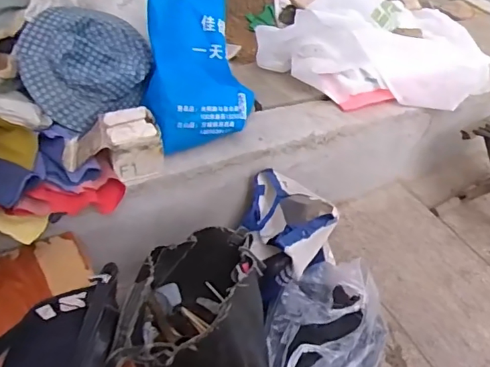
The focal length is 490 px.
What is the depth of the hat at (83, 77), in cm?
116.1
